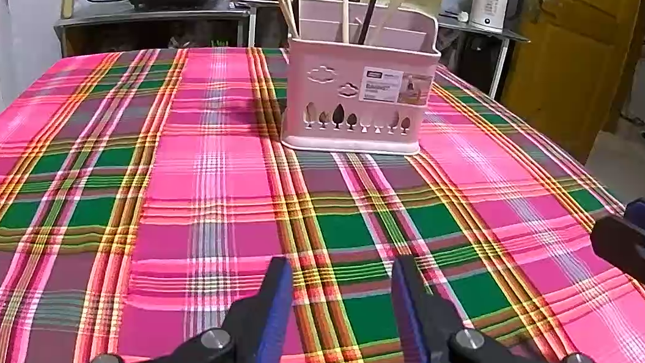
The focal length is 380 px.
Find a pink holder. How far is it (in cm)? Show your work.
Location: (353, 98)
Edge pixels: (288, 72), (432, 84)
Size in the image = sqrt((432 - 288)^2 + (84 - 72)^2) = 144 px
True size ≈ 14.0 cm
Depth = focal length * true size / size in the image = 380 * 14.0 / 144 = 36.9 cm
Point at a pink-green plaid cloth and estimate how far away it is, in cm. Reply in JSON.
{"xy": [136, 192], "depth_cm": 27.9}
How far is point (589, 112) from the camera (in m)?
1.789
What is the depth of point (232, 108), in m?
0.438
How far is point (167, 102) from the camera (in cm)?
43.1
